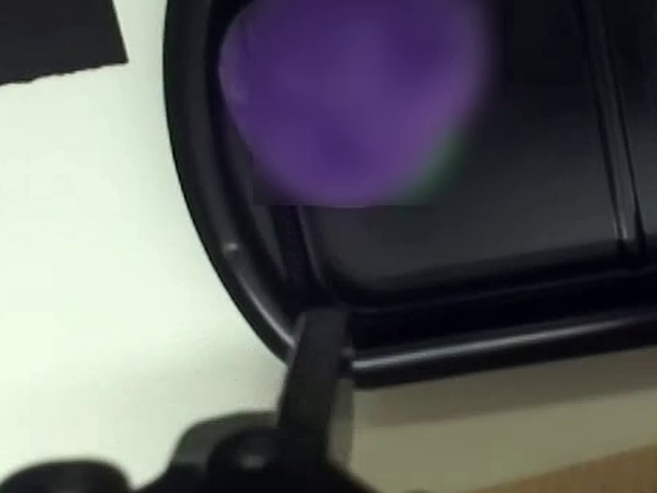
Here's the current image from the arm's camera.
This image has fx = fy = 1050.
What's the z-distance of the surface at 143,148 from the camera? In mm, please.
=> Roughly 356 mm.
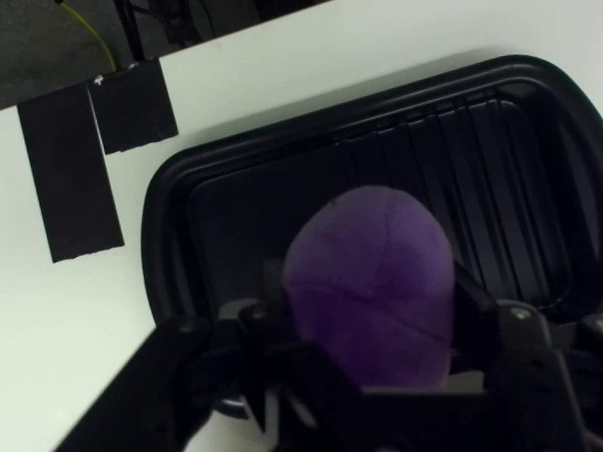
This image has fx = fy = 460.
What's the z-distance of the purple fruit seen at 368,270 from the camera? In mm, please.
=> Roughly 144 mm.
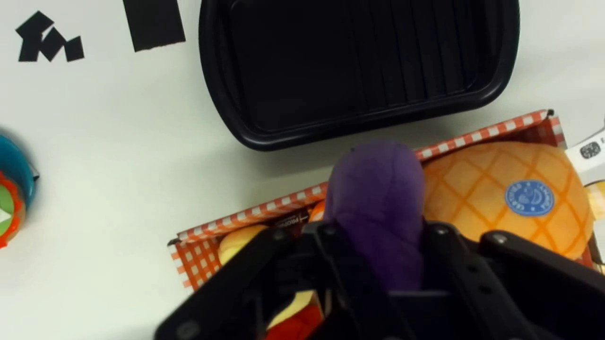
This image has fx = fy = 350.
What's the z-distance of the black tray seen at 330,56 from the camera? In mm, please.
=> Roughly 309 mm.
